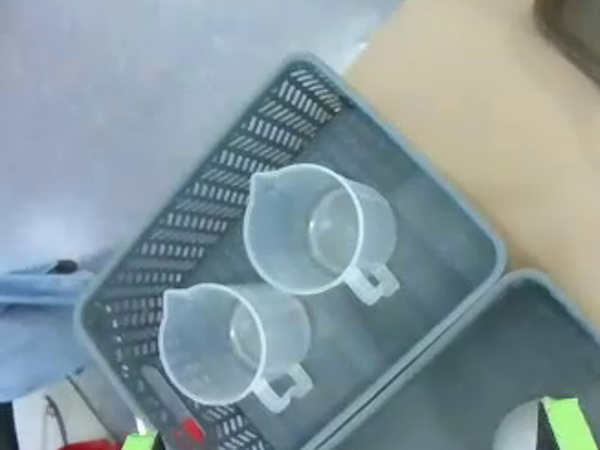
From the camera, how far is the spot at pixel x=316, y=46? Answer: 158.5 cm.
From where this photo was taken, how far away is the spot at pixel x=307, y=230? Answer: 59.0 cm.
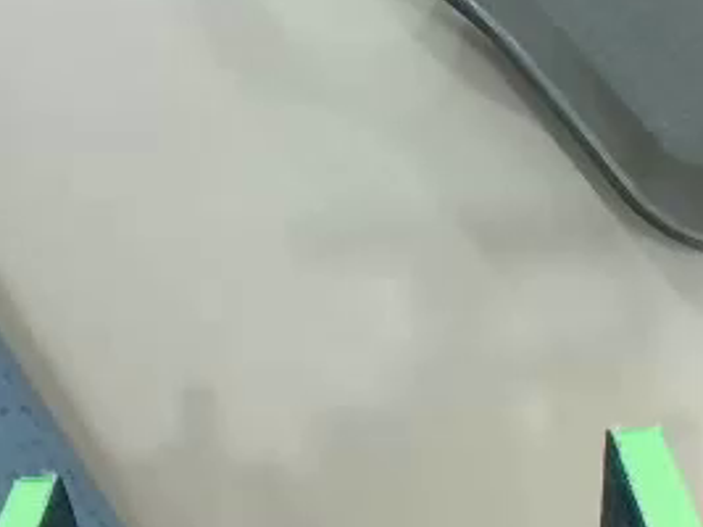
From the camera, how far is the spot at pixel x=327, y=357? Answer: 25.0 cm.
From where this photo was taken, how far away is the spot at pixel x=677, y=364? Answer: 23.8 cm.
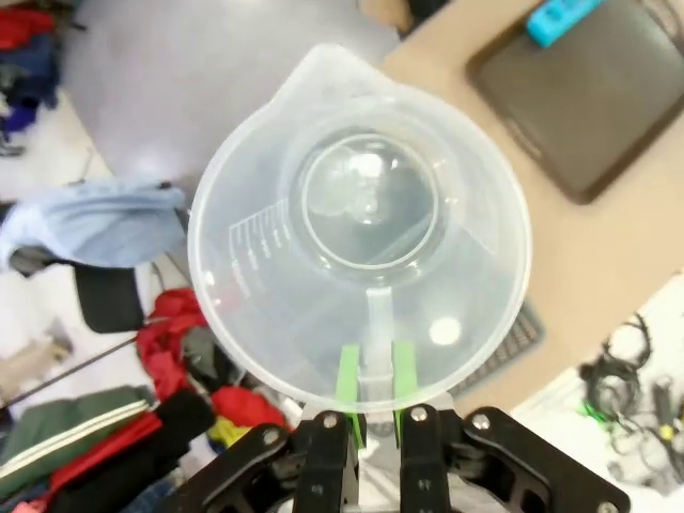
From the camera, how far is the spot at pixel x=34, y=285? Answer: 220.7 cm.
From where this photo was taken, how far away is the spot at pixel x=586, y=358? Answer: 69.4 cm.
